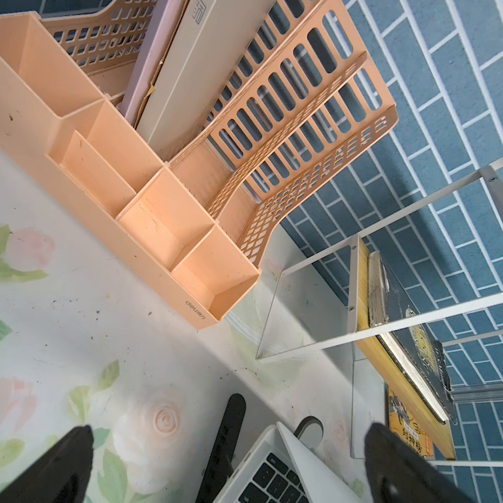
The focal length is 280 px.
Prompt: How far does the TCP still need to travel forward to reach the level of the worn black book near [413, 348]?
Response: 22.7 centimeters

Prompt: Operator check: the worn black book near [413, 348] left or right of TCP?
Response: right

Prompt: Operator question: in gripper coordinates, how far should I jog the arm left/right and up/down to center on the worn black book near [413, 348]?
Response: right by 24.8 centimeters, down by 17.9 centimeters

